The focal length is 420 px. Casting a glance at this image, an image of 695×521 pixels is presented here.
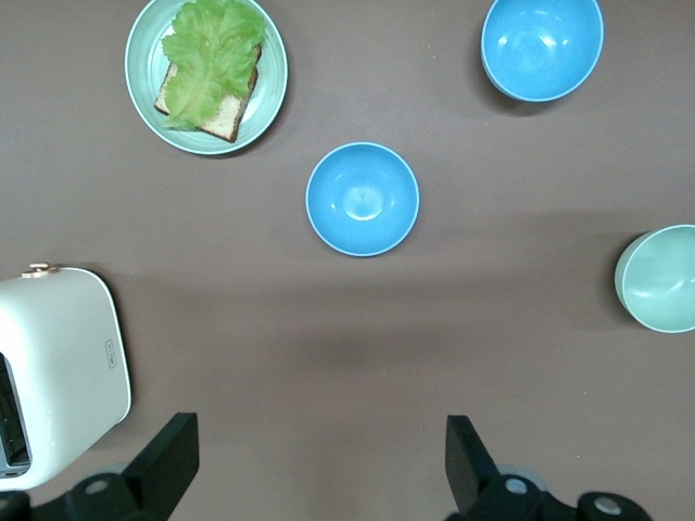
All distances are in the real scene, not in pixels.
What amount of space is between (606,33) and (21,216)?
79.5 cm

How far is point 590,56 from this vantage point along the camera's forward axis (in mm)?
473

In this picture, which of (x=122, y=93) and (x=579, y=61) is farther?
(x=122, y=93)

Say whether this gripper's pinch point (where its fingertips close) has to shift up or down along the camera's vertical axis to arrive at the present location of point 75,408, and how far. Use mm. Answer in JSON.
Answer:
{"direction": "down", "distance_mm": 105}

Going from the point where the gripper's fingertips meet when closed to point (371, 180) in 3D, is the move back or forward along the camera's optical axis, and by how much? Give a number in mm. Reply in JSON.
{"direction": "forward", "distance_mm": 367}

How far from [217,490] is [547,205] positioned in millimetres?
625

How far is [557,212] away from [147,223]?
1.788 feet

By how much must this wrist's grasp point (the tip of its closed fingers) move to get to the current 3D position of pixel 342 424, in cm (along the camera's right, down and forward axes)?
(-0.2, 16.8, 44.1)

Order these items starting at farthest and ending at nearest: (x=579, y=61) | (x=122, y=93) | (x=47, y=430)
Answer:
(x=122, y=93)
(x=579, y=61)
(x=47, y=430)

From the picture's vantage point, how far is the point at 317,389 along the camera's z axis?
0.597 meters

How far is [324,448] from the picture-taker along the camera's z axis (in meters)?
0.613

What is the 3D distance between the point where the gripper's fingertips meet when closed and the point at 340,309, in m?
0.413

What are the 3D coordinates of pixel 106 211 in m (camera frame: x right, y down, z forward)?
(-0.329, -0.073, 0.564)

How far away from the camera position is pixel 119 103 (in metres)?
0.539

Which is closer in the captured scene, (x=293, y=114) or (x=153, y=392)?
(x=293, y=114)

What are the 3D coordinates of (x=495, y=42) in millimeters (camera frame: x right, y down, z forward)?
(174, -268, 503)

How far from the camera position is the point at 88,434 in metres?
0.511

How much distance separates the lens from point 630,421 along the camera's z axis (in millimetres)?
591

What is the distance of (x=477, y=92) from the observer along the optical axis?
1.721 feet

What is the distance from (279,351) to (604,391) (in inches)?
18.06

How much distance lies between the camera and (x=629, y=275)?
1.812ft

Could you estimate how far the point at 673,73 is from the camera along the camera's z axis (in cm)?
51.4

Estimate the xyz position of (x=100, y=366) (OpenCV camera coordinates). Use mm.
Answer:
(-320, 129, 534)

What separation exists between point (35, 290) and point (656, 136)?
30.49 inches

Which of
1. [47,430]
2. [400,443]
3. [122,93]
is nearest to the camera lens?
[47,430]

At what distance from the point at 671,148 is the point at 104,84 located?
72.8cm
